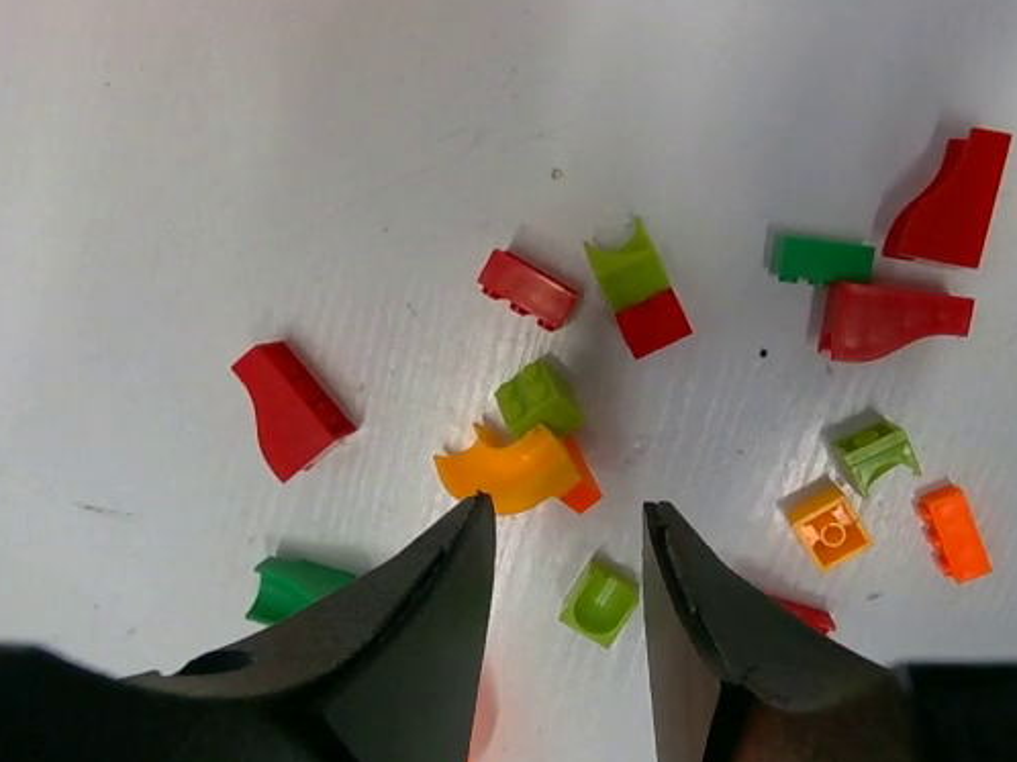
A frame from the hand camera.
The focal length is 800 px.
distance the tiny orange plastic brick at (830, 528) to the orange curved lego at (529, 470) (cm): 8
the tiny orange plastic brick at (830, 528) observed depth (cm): 21
